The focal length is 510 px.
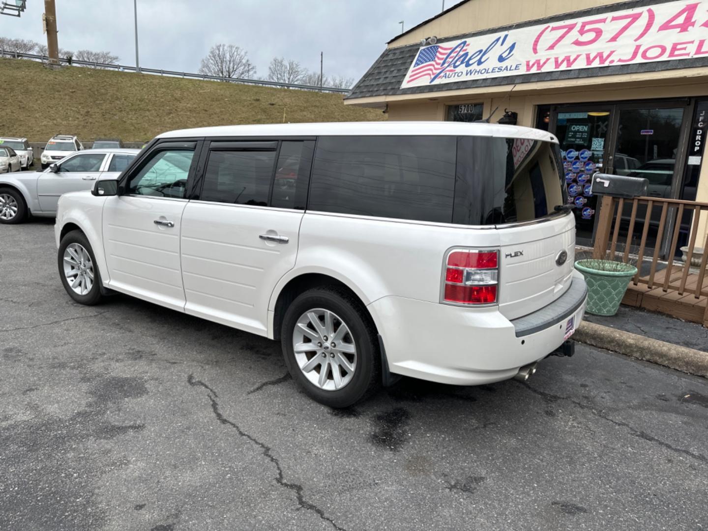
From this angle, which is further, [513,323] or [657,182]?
[657,182]

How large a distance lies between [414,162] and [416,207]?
0.89 ft

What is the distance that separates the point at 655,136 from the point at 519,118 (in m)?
2.20

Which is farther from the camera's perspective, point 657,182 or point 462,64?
point 462,64

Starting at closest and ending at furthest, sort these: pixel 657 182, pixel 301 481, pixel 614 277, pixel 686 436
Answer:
pixel 301 481
pixel 686 436
pixel 614 277
pixel 657 182

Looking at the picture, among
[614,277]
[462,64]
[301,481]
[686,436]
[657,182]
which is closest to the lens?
[301,481]

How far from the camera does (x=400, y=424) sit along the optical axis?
3258 mm

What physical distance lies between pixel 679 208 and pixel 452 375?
12.4 ft

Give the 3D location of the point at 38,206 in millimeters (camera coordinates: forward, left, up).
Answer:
(10984, 6746, 1265)

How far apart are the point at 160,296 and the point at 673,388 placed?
13.7ft

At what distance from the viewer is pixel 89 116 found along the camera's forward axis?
3816 cm

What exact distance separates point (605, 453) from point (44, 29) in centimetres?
5220

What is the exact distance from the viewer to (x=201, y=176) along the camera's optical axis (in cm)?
405

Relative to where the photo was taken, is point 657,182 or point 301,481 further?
point 657,182

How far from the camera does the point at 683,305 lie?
16.9 ft

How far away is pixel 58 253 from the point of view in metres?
5.55

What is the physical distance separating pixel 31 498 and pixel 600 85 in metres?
7.94

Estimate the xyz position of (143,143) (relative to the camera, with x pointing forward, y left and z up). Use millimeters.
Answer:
(34594, 14137, 8217)

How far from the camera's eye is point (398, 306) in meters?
2.94

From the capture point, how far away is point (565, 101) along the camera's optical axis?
826cm

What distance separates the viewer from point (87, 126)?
121 feet

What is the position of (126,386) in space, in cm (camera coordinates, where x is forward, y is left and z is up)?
(362, 161, -85)

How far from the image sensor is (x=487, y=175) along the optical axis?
9.22 feet
